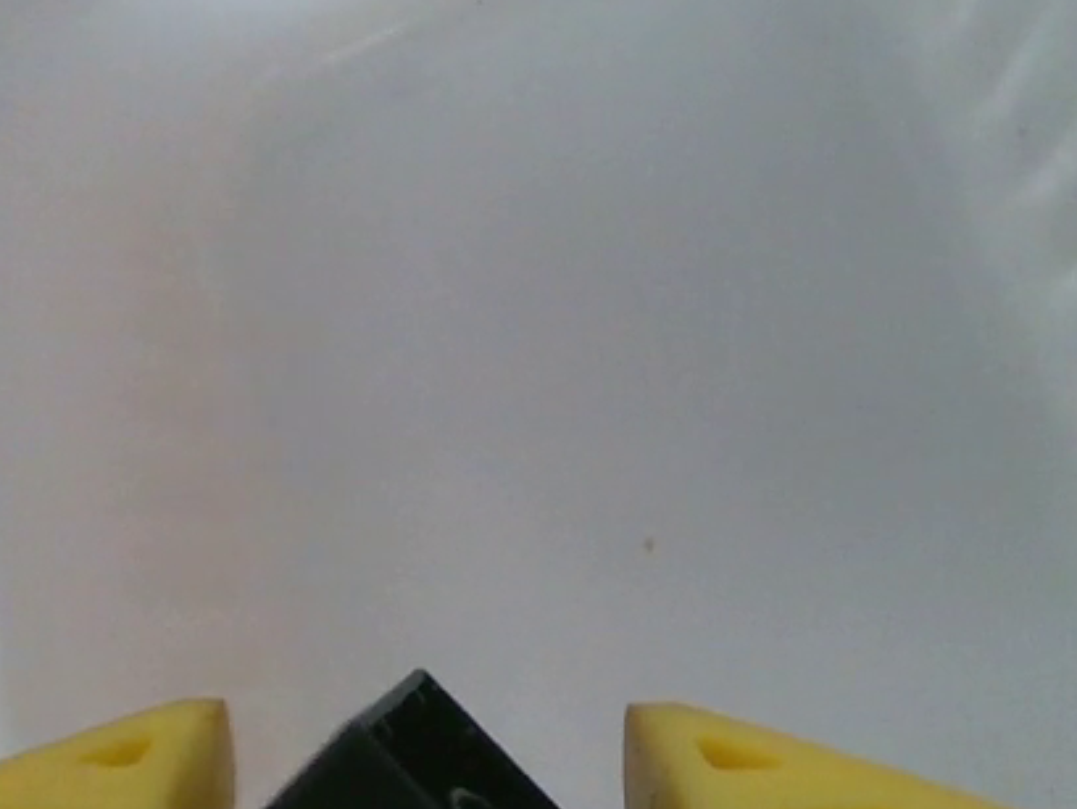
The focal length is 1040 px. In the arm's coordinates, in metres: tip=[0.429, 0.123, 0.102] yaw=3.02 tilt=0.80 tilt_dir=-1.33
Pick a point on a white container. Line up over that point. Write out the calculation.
White container: pixel (599, 214)
Where the gripper would land: (420, 755)
Error right in the image ≈ 0.007 m
Error up in the image ≈ 0.084 m
Image right, in the arm's axes = (cos(yaw), sin(yaw)) = (cos(3.02), sin(3.02)) = (-0.993, 0.121)
Image up, in the arm's axes = (-sin(yaw), cos(yaw)) = (-0.121, -0.993)
Move = error right · image right + error up · image up = 0.007 · (-0.993, 0.121) + 0.084 · (-0.121, -0.993) = (-0.017, -0.083) m
Goal = tip + move = (0.429, 0.123) + (-0.017, -0.083) = (0.412, 0.040) m
Length of the move = √((-0.017)² + (-0.083)²) = 0.085 m
Lined up before moving (within 0.02 m)? 0.085 ≥ 0.02, so no
